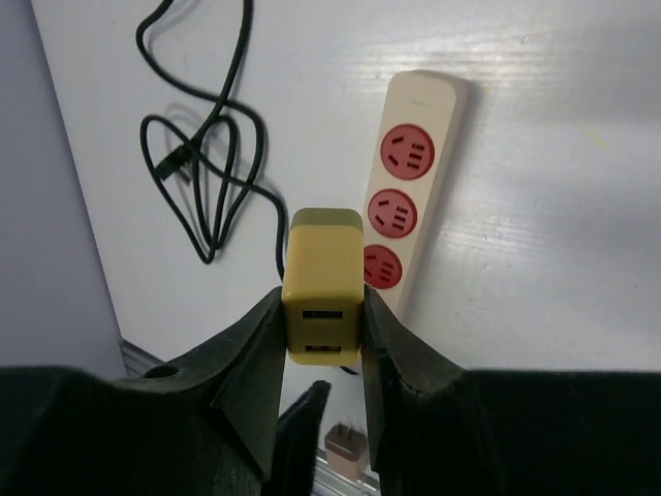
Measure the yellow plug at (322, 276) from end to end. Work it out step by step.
Physical span ≈ 5.5 cm
Edges: (322, 209), (322, 364)
Span in pixels = 364 - 209 = 155 px
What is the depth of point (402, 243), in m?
0.292
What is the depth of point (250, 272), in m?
0.445
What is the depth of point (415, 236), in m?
0.285
